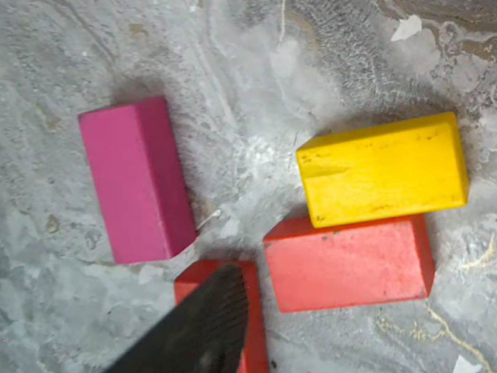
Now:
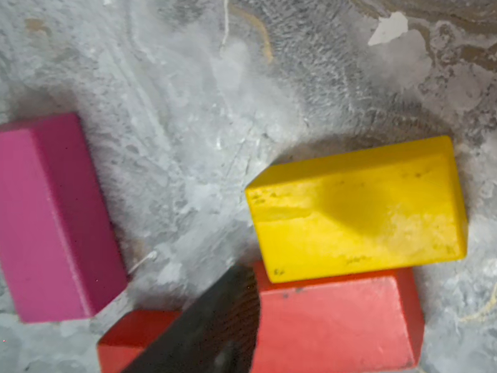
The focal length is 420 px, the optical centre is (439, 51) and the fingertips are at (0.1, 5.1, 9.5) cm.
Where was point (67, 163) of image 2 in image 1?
[157, 136]
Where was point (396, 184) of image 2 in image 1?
[412, 145]
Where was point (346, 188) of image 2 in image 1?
[374, 149]
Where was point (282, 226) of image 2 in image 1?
[324, 181]
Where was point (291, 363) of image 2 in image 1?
[326, 296]
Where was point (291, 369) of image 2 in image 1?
[326, 301]
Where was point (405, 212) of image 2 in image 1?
[419, 168]
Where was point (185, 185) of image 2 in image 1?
[246, 154]
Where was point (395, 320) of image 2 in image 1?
[410, 258]
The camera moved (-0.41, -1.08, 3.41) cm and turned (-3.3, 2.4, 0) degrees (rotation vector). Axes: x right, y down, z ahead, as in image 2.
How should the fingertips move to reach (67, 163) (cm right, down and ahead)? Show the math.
Same point in image 1: (157, 136)
Lens distortion: small
Corrected for the turn = (157, 136) rotated by (3.3, -2.4, 0) degrees = (134, 113)
Shift in x = 134 - 67 = 67 px
Pixels from centre = 134 - 439 = -305 px
Depth = (focal length * move right - pixels from centre * move ahead) / shift = (420 * (-0.41) - (-305) * 3.41) / 67 = (-172.2 - (-1040.05)) / 67 = 867.85 / 67 = 13.0 cm
Right of the camera: about -11.5 cm
Down from the camera: about 3.2 cm
From the fingertips = (right, down, depth) - fingertips = (-11.5, 3.2, 13.0) - (0.1, 5.1, 9.5) = (-11.6, -1.9, 3.5) cm
If I closed now, would that point be between the fingertips? no
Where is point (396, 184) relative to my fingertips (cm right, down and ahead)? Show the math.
Same point in image 1: (412, 145)
Lens distortion: small
Corrected for the turn = (412, 145) rotated by (3.3, -2.4, 0) degrees = (395, 120)
Shift in y = 120 - 184 = -64 px
Pixels from centre = 120 - 51 = 69 px
Depth = (focal length * move down - pixels from centre * move ahead) / shift = (420 * (-1.08) - 69 * 3.41) / (-64) = (-453.6 - 235.29) / (-64) = -688.89 / (-64) = 10.8 cm
Right of the camera: about -1.1 cm
Down from the camera: about 3.2 cm
From the fingertips = (right, down, depth) - fingertips = (-1.1, 3.2, 10.8) - (0.1, 5.1, 9.5) = (-1.2, -1.9, 1.3) cm
If I closed now, would that point be between the fingertips? no
